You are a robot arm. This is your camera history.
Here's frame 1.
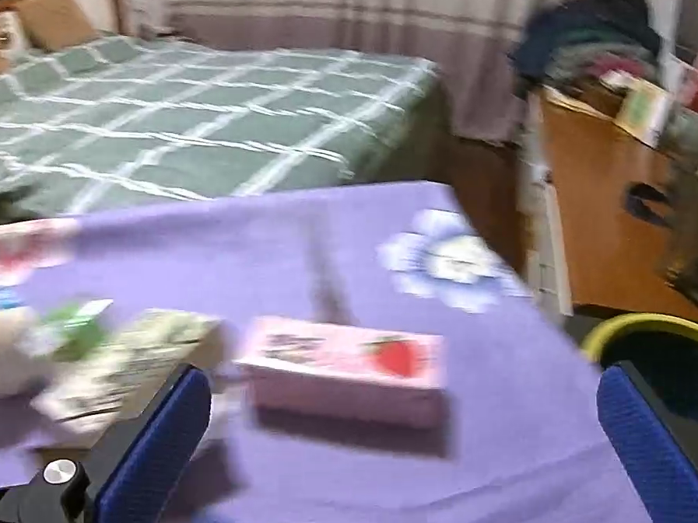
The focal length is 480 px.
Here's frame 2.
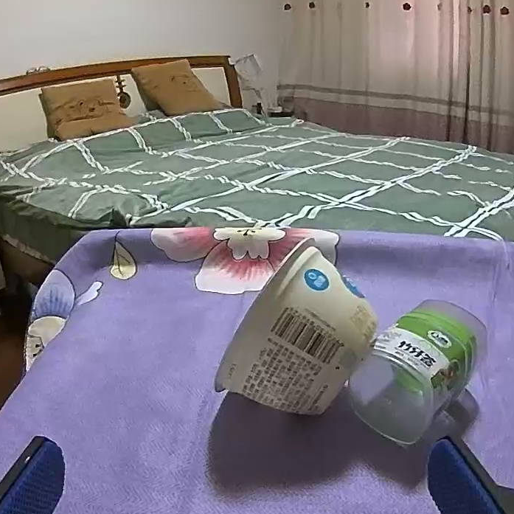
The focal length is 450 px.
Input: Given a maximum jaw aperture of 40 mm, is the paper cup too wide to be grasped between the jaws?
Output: Yes.
